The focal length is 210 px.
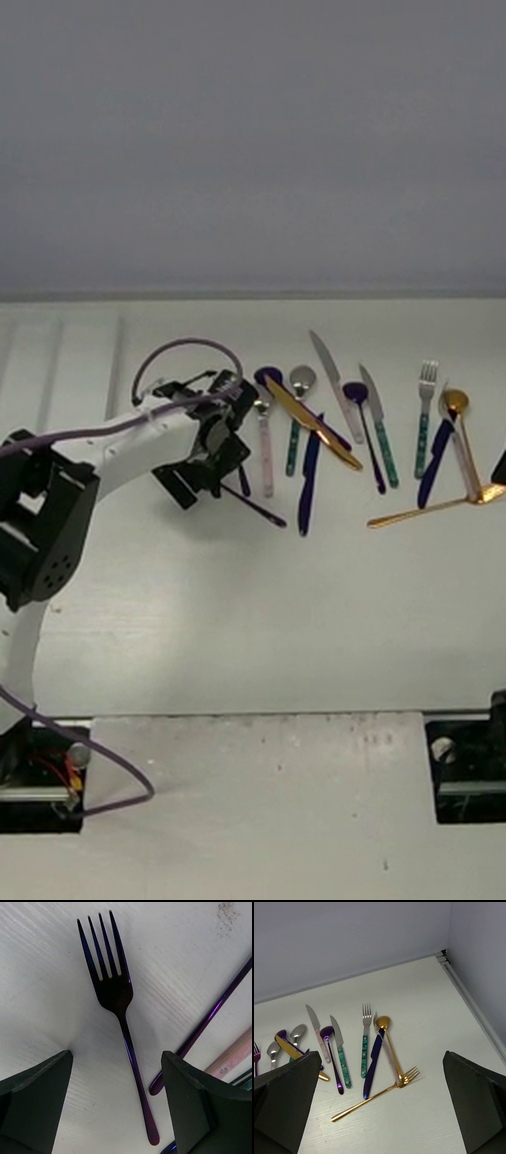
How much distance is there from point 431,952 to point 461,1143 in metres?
0.579

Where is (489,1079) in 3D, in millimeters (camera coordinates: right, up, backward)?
(47, -22, -89)

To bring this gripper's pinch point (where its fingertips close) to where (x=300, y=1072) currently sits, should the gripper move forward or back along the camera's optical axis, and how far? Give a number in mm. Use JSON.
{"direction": "back", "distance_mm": 33}

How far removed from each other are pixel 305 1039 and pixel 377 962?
345 millimetres

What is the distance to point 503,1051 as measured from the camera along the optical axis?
1.508 ft

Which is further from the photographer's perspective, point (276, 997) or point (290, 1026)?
point (276, 997)

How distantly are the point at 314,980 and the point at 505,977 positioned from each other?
56.1 cm

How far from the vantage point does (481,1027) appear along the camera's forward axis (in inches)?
19.59

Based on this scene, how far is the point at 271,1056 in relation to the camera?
1.783 feet

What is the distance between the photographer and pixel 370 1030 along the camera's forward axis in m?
0.549

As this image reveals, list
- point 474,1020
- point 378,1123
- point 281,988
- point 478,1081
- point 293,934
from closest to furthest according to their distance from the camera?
point 478,1081
point 378,1123
point 474,1020
point 293,934
point 281,988

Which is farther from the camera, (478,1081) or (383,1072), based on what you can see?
(383,1072)

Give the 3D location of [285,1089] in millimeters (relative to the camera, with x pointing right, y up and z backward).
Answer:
(-45, -29, -98)

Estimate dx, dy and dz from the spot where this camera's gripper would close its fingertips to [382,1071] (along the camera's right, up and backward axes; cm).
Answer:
(0.5, -7.9, -32.5)

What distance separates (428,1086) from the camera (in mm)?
436

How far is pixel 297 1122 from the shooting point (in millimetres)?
112

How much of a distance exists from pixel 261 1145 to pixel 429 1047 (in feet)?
1.447

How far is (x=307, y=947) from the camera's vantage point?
0.606 meters

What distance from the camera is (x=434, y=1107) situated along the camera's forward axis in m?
0.410

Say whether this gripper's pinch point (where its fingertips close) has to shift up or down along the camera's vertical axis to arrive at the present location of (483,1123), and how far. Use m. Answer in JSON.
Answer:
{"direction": "down", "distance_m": 0.021}

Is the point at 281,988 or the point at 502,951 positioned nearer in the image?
the point at 502,951

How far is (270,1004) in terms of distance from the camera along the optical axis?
0.681 meters

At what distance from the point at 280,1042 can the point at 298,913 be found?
0.344 metres

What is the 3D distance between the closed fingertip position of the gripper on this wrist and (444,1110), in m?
0.317

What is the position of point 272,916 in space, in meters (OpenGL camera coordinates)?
(-0.276, 0.287, -0.524)

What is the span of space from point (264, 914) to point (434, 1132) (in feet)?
2.088

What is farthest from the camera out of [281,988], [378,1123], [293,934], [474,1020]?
[281,988]
